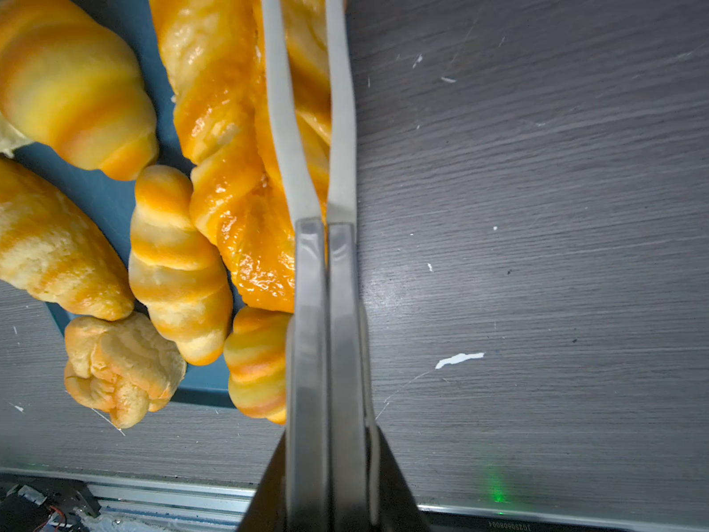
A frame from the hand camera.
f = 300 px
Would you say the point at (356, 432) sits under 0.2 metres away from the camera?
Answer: Yes
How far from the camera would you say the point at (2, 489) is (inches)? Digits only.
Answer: 15.4
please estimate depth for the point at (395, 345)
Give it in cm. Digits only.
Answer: 22.3
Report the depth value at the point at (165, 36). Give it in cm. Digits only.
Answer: 12.6
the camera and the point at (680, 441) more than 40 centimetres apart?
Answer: No
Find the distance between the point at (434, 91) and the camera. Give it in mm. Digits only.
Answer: 159
